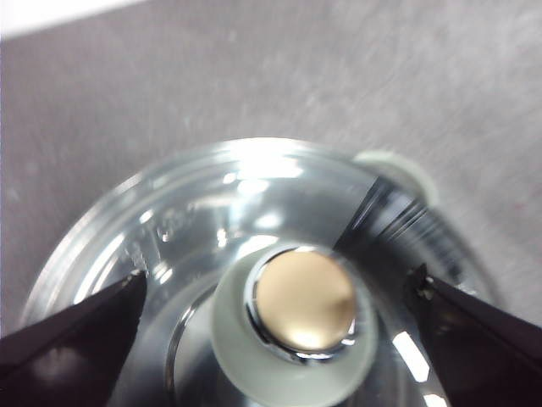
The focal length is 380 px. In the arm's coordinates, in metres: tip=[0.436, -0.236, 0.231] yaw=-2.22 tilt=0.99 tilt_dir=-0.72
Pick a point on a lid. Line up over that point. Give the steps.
Lid: pixel (221, 203)
Spot straight below the gripper: (271, 303)
Offset right in the picture ≈ -0.028 m
Offset up in the picture ≈ 0.092 m
Picture right, in the arm's axes = (cos(yaw), sin(yaw)) = (cos(-2.22), sin(-2.22)) = (-0.605, -0.797)
Picture up, in the arm's axes = (-sin(yaw), cos(yaw)) = (0.797, -0.605)
Move = offset right × picture right + offset up × picture up = -0.028 × (-0.605, -0.797) + 0.092 × (0.797, -0.605) = (0.090, -0.033) m
Goal = tip + move = (0.436, -0.236) + (0.090, -0.033) = (0.526, -0.269) m
Length of the move = √(0.090² + (-0.033)²) = 0.096 m
Already lined up (within 0.02 m)? 0.096 ≥ 0.02, so no
